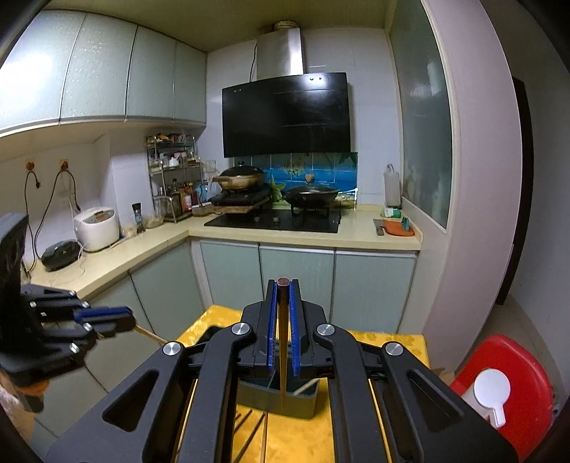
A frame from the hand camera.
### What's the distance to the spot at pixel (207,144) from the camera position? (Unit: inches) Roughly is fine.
61 in.

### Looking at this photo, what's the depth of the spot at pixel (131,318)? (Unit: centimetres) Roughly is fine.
15 cm.

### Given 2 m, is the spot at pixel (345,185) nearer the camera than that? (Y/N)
Y.

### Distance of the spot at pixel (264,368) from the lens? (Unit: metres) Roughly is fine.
0.06 m.

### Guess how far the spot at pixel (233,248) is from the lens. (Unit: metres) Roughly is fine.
1.10 m.

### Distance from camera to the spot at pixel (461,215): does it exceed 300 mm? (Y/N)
Y.

